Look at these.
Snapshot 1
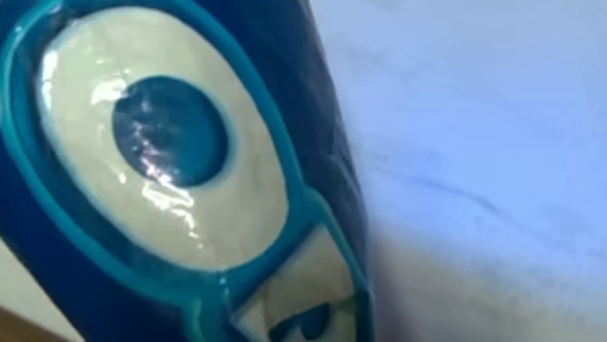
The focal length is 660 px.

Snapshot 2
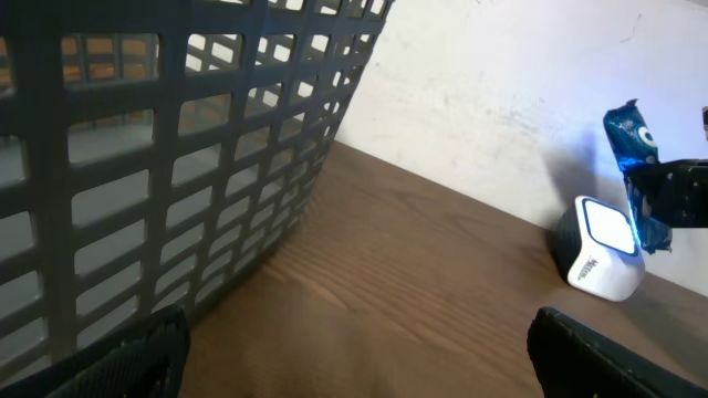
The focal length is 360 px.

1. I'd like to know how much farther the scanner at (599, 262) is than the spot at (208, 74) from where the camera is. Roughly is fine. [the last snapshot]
About 32 centimeters.
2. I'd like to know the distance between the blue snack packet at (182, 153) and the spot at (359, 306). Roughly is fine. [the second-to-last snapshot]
About 3 centimeters.
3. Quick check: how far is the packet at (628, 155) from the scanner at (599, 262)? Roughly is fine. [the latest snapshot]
About 14 centimeters.
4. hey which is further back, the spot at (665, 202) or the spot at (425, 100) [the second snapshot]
The spot at (425, 100).
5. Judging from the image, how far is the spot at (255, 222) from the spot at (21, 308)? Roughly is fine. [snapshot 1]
About 22 centimeters.
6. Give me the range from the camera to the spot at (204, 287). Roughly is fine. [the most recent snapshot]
About 22 centimeters.
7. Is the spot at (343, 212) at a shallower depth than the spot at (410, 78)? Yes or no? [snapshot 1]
Yes.
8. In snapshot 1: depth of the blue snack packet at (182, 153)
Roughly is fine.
About 7 centimeters.
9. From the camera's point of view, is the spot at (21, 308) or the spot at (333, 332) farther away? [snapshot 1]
The spot at (21, 308).
